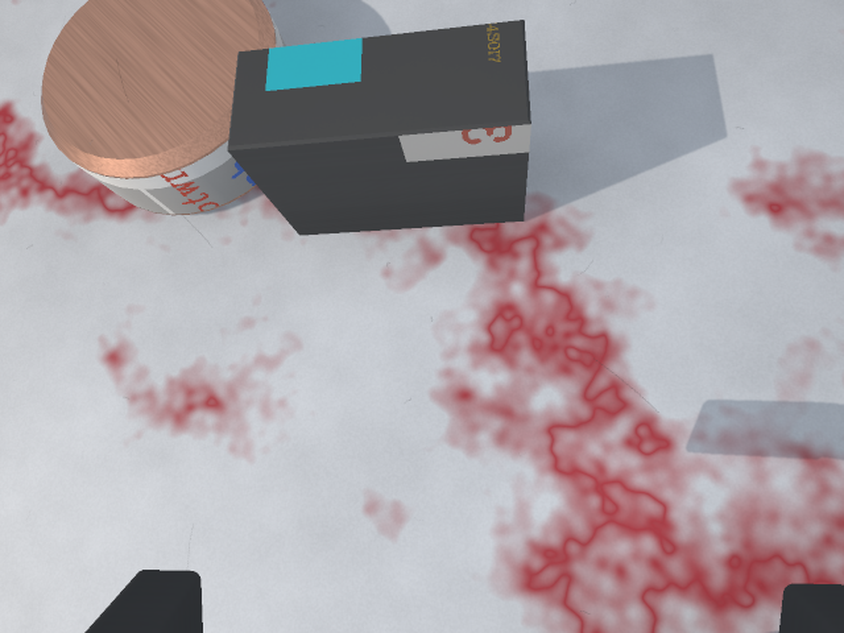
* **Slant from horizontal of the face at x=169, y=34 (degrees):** 0 deg
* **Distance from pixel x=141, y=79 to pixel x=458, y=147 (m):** 0.11m
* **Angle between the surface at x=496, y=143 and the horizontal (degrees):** 90 deg
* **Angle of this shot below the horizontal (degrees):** 72 deg
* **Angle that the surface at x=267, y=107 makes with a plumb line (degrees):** 90 deg
